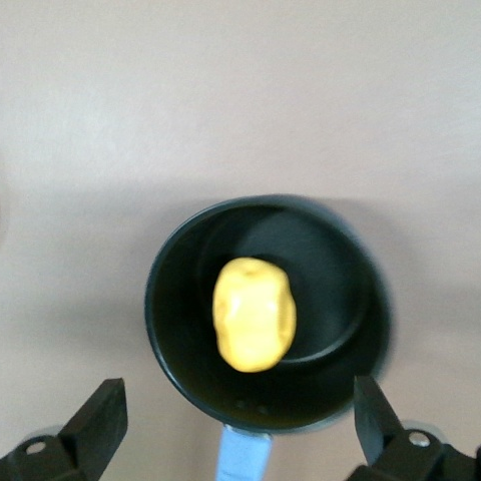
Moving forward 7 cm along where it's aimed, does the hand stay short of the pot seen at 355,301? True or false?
True
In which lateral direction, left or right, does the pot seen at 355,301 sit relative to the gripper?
Right
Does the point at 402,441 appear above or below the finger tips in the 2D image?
Below
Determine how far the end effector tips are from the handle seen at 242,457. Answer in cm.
15.1 cm
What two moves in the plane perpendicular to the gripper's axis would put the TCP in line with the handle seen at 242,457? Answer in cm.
Left 0.6 cm, down 11.0 cm
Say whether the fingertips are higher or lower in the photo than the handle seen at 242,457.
Higher
